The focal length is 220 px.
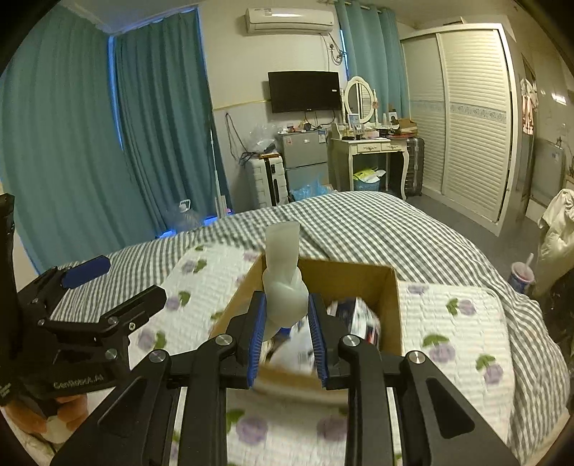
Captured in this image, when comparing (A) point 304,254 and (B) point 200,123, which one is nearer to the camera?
(A) point 304,254

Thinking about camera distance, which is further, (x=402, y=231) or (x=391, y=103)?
(x=391, y=103)

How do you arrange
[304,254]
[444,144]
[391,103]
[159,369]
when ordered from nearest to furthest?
1. [159,369]
2. [304,254]
3. [444,144]
4. [391,103]

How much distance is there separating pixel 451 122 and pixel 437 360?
2.445 metres

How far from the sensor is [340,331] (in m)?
0.091

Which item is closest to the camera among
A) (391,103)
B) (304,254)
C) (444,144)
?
(304,254)

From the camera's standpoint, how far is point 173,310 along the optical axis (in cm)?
39.9

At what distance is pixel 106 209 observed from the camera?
1248mm

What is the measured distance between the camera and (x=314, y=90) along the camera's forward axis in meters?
1.823

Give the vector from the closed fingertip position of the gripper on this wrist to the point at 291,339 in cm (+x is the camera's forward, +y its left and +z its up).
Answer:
(15.7, -0.5, -10.1)

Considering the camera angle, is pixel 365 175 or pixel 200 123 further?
pixel 365 175

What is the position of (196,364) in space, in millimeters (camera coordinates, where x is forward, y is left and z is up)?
(66, 32, -44)

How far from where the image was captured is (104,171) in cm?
123.1

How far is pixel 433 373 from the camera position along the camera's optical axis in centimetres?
5.7

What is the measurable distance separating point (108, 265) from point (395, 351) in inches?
12.86

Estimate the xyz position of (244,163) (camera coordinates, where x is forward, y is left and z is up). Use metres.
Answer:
(2.037, 0.415, 0.753)

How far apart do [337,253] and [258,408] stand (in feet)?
1.223

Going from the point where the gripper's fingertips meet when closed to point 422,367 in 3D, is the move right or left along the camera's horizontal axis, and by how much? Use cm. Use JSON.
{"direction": "right", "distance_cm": 5.0}

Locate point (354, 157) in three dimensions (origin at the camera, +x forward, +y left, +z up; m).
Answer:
(2.036, -0.674, 0.828)

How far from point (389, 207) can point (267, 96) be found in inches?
71.47

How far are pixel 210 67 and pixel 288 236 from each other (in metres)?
2.289

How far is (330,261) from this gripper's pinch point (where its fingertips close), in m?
0.220

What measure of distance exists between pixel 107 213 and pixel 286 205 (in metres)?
1.450

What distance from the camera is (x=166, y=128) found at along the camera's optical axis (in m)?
1.723

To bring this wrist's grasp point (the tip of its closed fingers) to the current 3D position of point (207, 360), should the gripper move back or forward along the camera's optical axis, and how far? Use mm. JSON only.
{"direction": "back", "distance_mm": 61}

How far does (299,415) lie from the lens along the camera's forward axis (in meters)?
0.232

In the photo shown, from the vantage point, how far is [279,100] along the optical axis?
180.8 cm
